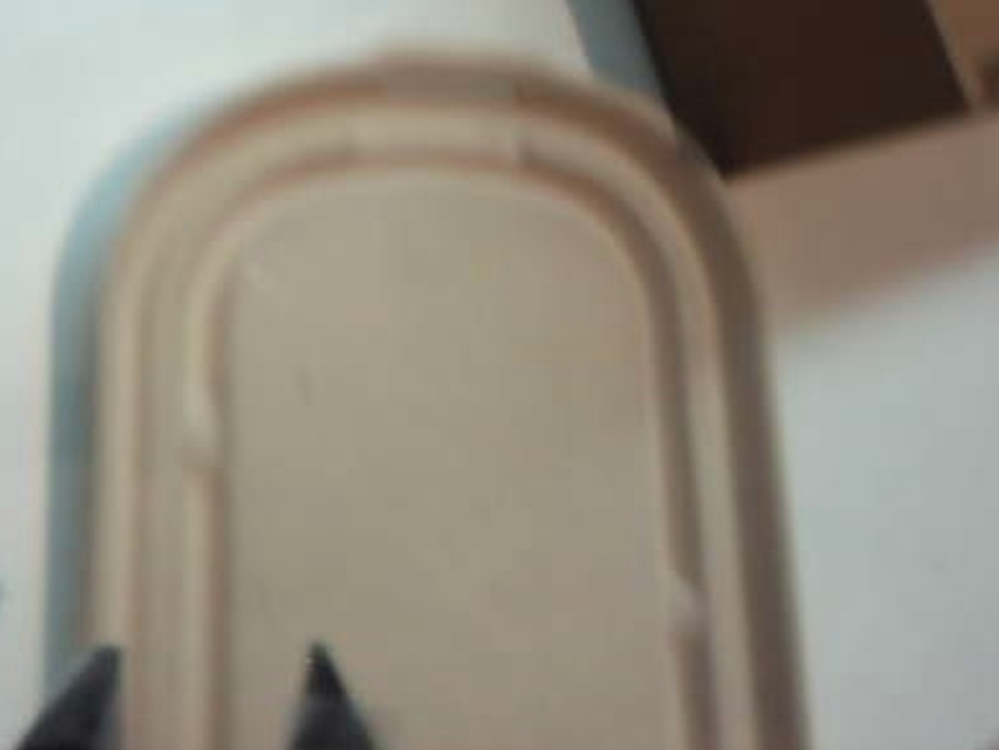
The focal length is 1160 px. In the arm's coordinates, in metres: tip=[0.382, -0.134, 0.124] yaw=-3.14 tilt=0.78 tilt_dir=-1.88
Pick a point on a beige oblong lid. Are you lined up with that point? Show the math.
Beige oblong lid: at (435, 407)
Spot straight below the gripper: (88, 592)
Offset right in the picture ≈ 0.057 m
Offset up in the picture ≈ 0.031 m
Picture right, in the arm's axes = (cos(yaw), sin(yaw)) = (cos(-3.14), sin(-3.14)) = (-1.000, -0.002)
Picture up, in the arm's axes = (-sin(yaw), cos(yaw)) = (0.002, -1.000)
Move = offset right × picture right + offset up × picture up = 0.057 × (-1.000, -0.002) + 0.031 × (0.002, -1.000) = (-0.057, -0.031) m
New position = tip + move = (0.382, -0.134) + (-0.057, -0.031) = (0.325, -0.165) m
Distance to move = √((-0.057)² + (-0.031)²) = 0.065 m
Lined up (within 0.02 m)? 0.065 ≥ 0.02, so no
